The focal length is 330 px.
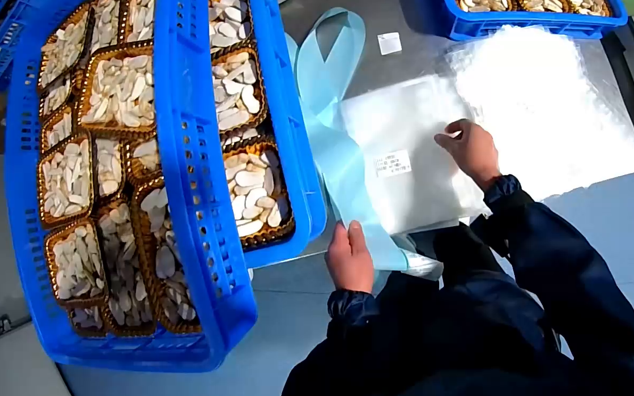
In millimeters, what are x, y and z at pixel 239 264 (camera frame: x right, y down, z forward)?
(-87, 71, 353)

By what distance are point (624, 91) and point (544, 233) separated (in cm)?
50.0

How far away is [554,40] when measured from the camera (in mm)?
450

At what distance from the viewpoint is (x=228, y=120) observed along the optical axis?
38.3cm

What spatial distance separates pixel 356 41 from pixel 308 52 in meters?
0.09

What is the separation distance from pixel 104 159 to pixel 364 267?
0.40 m

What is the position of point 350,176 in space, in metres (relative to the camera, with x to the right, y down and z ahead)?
(0.047, -0.031, 0.465)

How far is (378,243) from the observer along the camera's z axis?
46.5 cm

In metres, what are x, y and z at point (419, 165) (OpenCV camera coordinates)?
(0.178, -0.059, 0.554)

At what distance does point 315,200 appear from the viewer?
42.1 cm

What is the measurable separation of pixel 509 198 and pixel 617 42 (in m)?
0.54

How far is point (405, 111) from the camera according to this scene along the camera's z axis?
0.55 meters

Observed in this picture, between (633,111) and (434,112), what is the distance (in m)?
0.48

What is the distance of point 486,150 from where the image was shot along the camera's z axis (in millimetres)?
422

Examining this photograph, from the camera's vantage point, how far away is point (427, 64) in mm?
569

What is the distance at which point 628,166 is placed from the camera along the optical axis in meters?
0.45

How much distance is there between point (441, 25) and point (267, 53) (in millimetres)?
402

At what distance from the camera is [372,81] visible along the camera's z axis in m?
0.59
